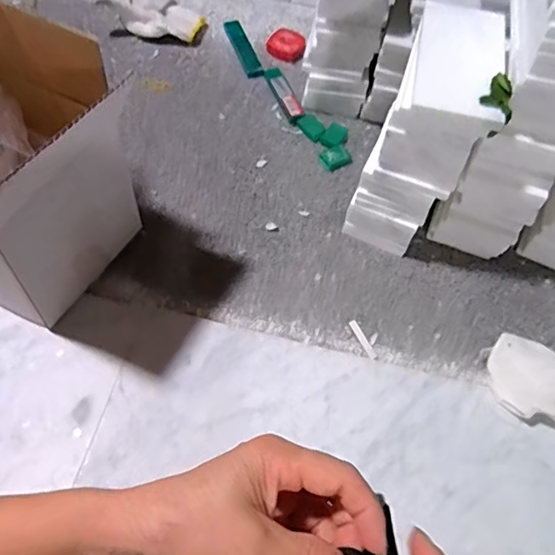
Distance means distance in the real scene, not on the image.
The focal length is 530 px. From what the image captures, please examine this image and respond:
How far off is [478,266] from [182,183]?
363mm

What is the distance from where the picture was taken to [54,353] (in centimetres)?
51.1

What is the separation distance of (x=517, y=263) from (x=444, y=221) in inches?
4.19

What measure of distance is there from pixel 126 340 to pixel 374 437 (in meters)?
0.257

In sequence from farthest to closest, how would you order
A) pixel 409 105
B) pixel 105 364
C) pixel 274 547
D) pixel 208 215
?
pixel 208 215
pixel 105 364
pixel 409 105
pixel 274 547

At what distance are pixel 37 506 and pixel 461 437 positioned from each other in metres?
0.376

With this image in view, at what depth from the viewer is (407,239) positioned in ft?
1.927

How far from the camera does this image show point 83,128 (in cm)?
43.0

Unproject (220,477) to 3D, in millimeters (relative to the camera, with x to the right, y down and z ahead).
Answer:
(-27, 96, 257)

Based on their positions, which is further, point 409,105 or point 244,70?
point 244,70

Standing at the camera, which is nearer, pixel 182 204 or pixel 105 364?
pixel 105 364

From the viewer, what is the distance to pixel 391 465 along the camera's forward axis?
48.0 cm

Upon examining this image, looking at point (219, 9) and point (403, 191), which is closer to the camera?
point (403, 191)

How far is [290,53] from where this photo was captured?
2.557ft

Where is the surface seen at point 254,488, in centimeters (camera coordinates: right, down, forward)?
(-1.1, 10.2, 25.6)

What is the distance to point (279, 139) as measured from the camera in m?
0.696

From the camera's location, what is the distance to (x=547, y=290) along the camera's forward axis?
1.969ft

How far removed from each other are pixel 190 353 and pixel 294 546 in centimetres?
28.9

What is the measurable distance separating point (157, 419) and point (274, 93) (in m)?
0.473

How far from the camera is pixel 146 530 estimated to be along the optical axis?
24.4 cm

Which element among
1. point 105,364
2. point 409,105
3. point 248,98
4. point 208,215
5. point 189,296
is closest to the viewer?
point 409,105

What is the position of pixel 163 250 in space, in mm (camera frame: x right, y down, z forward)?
(-125, -30, 587)

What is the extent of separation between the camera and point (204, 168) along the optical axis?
2.175 feet
